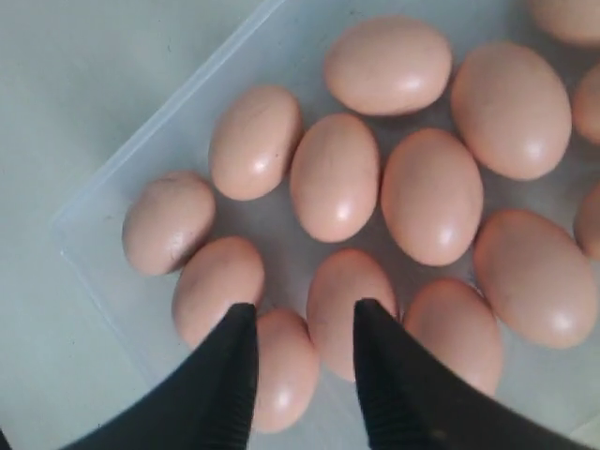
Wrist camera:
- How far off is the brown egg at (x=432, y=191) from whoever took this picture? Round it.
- 19 cm
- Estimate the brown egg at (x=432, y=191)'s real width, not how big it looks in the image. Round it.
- 4 cm
